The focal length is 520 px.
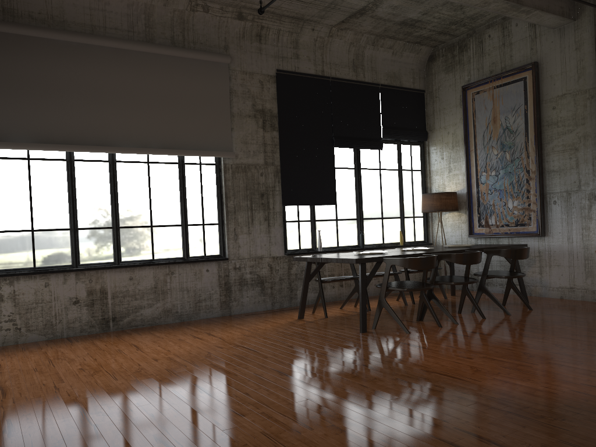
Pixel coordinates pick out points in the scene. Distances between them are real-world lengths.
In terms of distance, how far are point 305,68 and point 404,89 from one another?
8.37 feet

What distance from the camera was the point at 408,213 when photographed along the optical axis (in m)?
11.3

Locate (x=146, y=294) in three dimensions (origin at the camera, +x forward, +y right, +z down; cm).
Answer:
(822, -242, 86)

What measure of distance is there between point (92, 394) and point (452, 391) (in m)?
3.19

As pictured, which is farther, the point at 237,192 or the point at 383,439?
the point at 237,192

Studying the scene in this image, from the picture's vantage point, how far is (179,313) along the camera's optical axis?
8.49 meters

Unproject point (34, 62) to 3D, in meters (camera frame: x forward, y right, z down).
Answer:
(7.38, -3.77, -2.54)

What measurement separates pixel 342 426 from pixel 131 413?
1.72 metres

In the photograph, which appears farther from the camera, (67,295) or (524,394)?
(67,295)

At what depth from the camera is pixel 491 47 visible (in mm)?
10019

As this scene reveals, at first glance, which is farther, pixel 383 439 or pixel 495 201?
pixel 495 201

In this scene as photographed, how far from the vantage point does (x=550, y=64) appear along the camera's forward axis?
9008 millimetres

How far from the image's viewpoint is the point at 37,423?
158 inches

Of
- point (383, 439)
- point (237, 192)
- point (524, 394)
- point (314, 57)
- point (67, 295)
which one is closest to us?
point (383, 439)

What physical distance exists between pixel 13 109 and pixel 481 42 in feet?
27.7

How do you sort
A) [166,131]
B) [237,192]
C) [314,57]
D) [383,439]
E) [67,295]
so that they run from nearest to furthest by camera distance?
[383,439] < [67,295] < [166,131] < [237,192] < [314,57]

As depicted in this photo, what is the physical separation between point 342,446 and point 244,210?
624cm

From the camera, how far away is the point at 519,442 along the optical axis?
128 inches

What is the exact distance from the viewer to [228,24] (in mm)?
8957

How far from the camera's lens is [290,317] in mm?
8444

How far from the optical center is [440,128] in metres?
11.2

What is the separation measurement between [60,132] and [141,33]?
6.89 feet

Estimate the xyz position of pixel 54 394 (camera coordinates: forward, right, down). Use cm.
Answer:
(477, -225, 142)
